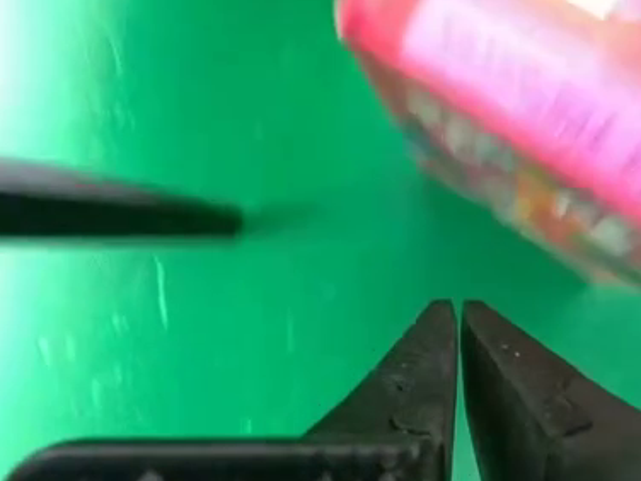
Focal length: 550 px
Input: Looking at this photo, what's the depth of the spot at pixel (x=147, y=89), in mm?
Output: It's about 215 mm away.
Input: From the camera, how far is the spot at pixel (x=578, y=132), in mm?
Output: Around 61 mm.
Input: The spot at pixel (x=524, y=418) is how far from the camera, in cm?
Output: Close to 6.2 cm.
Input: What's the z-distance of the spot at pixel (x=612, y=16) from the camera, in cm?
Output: It's 5.9 cm away.
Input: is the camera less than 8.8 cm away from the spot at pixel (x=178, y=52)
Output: Nope.
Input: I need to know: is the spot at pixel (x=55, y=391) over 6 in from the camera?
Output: Yep.
